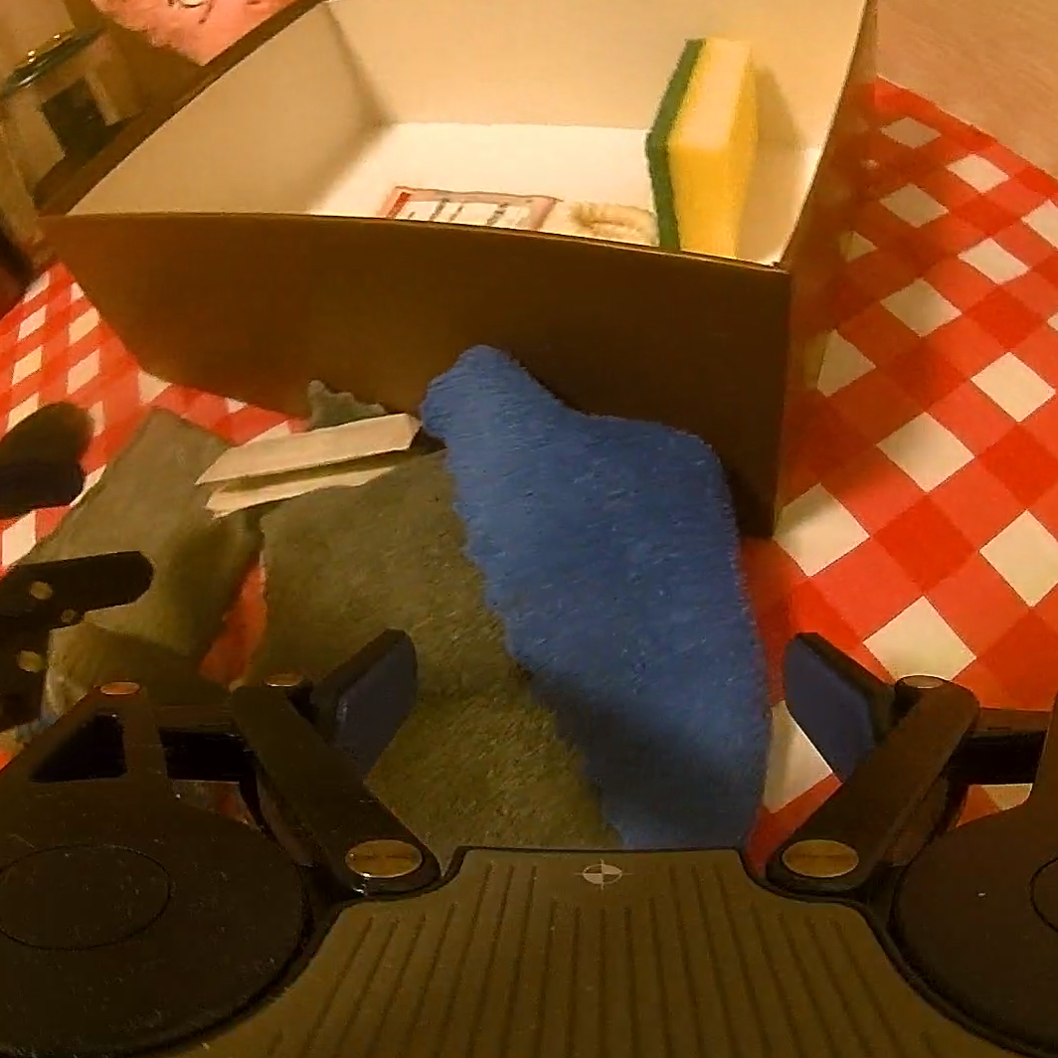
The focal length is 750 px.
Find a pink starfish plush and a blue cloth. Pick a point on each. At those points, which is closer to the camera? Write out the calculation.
Pink starfish plush: pixel (196, 9), depth ≈ 41.5 cm
Blue cloth: pixel (600, 525), depth ≈ 18.7 cm
Comparison: 18.7 < 41.5
Closer: blue cloth
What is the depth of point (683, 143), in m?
0.270
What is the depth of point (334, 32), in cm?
40.0
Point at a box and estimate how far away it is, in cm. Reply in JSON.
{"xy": [230, 243], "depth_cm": 21.6}
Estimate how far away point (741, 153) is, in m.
0.307
